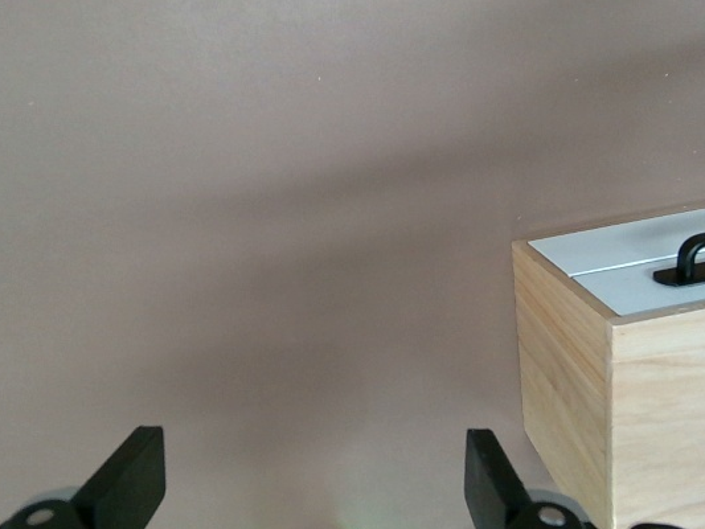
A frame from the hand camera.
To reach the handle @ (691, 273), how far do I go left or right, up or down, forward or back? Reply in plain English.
28.1 cm to the right, 2.0 cm up and 24.2 cm forward, gripper frame.
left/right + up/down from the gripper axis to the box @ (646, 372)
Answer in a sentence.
The sideways and vertical offset from the gripper's axis to the box @ (646, 372) is 22.8 cm to the right and 4.8 cm down.
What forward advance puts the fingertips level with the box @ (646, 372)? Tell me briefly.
Around 20.6 cm forward.
